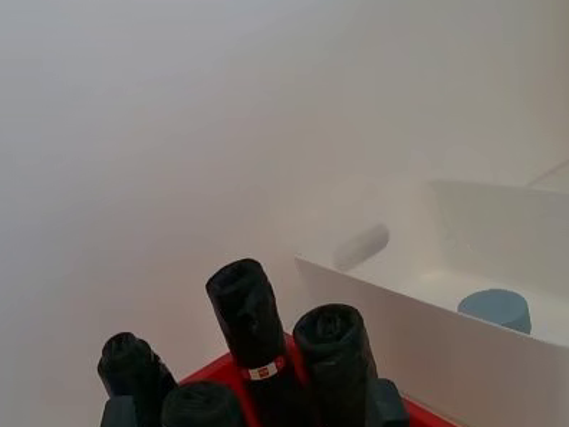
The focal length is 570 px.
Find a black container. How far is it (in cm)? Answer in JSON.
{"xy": [240, 292], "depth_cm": 39.2}
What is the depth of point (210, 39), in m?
0.529
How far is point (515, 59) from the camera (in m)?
0.735
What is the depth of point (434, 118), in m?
0.684
